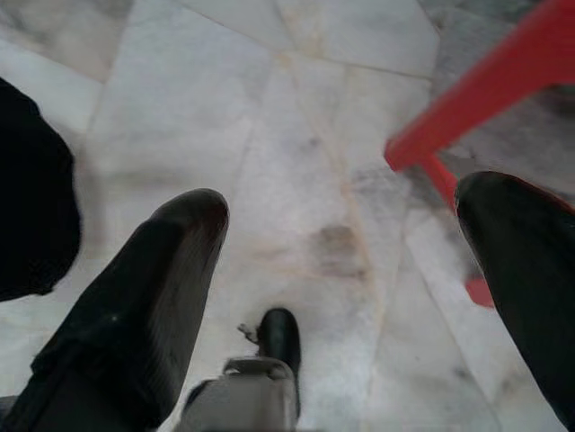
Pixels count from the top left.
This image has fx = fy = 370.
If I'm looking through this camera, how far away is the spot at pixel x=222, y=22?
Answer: 0.703 metres
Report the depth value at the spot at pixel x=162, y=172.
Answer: 0.674 metres
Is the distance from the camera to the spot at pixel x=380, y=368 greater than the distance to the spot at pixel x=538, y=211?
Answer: yes
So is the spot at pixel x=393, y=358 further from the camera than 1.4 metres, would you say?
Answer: no
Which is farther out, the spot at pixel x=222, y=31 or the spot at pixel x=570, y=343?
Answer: the spot at pixel x=222, y=31
